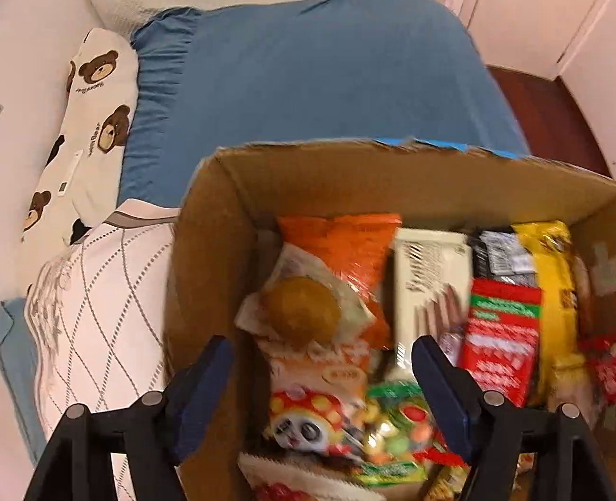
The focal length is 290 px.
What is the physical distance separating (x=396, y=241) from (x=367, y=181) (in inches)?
2.18

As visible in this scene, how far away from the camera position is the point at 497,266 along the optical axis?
0.182 m

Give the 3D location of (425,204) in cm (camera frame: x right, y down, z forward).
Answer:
(7.6, -3.0, 17.7)

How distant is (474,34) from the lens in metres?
1.044

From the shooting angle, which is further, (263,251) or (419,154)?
(263,251)

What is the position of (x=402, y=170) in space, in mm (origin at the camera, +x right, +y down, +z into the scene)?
(49, -43, 145)

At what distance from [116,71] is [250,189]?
99.6 centimetres

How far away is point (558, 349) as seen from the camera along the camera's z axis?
15.1cm

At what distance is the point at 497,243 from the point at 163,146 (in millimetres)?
797

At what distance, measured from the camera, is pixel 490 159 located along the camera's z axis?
13.1cm

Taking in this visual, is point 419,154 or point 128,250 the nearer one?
point 419,154

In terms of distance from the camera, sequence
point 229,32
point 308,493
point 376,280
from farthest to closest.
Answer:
point 229,32 > point 376,280 > point 308,493

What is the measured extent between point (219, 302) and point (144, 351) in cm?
11.8

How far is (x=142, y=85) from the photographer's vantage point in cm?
76.2

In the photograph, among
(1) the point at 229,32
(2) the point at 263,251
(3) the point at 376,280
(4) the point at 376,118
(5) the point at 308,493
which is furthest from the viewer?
(1) the point at 229,32

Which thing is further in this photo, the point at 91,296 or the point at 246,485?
the point at 91,296

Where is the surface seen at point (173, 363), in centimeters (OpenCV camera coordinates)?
(-5.7, 4.7, 10.8)

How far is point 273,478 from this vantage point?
124 millimetres

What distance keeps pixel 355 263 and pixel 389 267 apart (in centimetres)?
3.3

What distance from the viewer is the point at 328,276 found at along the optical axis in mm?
162

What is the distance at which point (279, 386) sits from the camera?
155 mm

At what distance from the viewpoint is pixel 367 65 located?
0.704 metres

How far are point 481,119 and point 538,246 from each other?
63.3 cm
